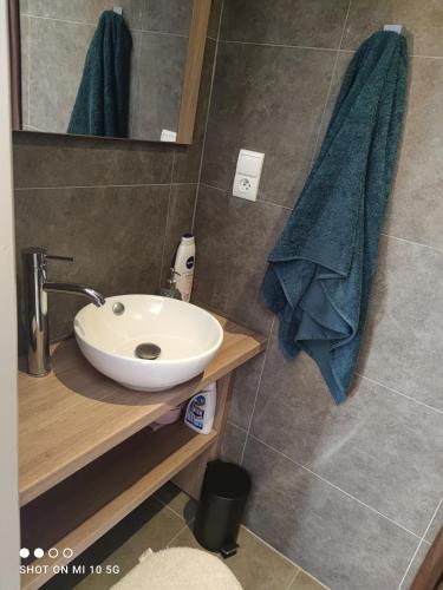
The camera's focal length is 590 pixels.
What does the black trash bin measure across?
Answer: 0.14 meters.
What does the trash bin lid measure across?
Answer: 0.14 meters.
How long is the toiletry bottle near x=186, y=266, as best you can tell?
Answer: 0.19 meters.
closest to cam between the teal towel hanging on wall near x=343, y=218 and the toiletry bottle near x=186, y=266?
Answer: The teal towel hanging on wall.
